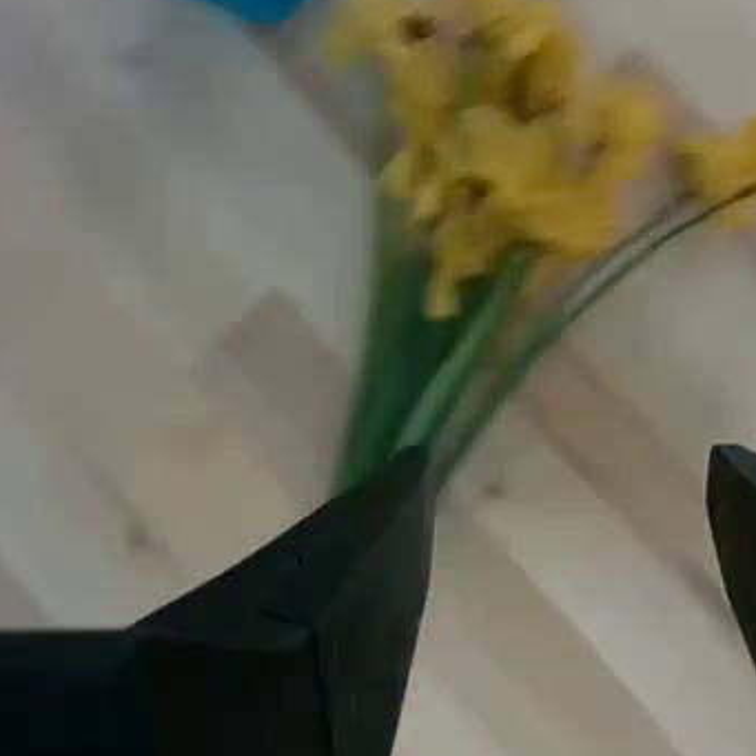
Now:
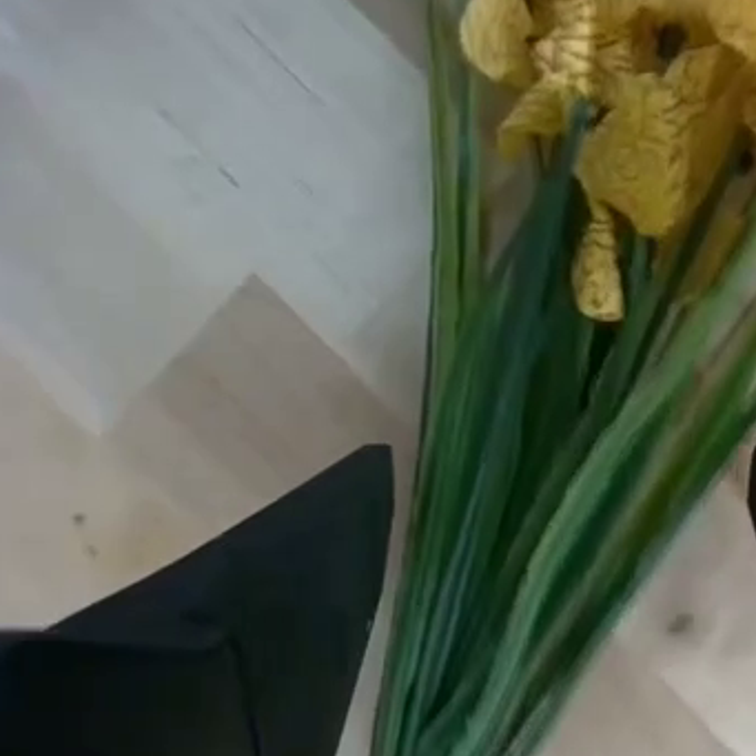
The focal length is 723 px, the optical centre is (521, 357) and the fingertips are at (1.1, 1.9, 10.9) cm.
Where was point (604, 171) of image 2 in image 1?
[446, 247]
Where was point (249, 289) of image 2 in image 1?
[273, 294]
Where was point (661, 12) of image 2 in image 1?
[479, 176]
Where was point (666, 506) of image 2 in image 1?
[483, 418]
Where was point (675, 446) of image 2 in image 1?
[487, 382]
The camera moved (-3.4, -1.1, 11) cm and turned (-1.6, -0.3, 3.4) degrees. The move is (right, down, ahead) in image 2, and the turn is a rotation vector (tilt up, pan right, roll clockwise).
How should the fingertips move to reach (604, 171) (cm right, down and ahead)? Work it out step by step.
Match in image 1: (446, 247)
Lens distortion: small
With the camera's turn undone = (446, 247) rotated by (1.6, 0.3, -3.4) degrees = (442, 231)
Parallax in x = 442 - 604 = -162 px
Pixels from centre = 442 - 521 = -79 px
Depth = (focal length * move right - pixels from centre * move ahead) / parallax = (723 * (-3.4) - (-79) * 11) / (-162) = (-2458.2 - (-869)) / (-162) = -1589.2 / (-162) = 9.8 cm
Right of the camera = (x - centre x) * depth / focal length = (604 - 521) * 9.8 / 723 = 1.1 cm
Down from the camera = (y - centre y) * depth / focal length = (171 - 357) * 9.8 / 723 = -2.5 cm
Offset = (right, down, depth) - fingertips = (1.1, -2.5, 9.8) - (1.1, 1.9, 10.9) = (0.0, -4.4, -1.1) cm
Is that point where the fingertips would close? no
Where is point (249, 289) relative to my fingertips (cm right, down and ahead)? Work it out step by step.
Match in image 1: (273, 294)
Lens distortion: small, but there's too little parallax to triangulate reliably
Depth by eye ~ 12.6 cm
Right of the camera = (x - centre x) * depth / focal length = (249 - 521) * 12.6 / 723 = -4.7 cm
Down from the camera = (y - centre y) * depth / focal length = (289 - 357) * 12.6 / 723 = -1.2 cm
Offset = (right, down, depth) - fingertips = (-4.7, -1.2, 12.6) - (1.1, 1.9, 10.9) = (-5.8, -3.1, 1.7) cm
Is that point where the fingertips would close? no
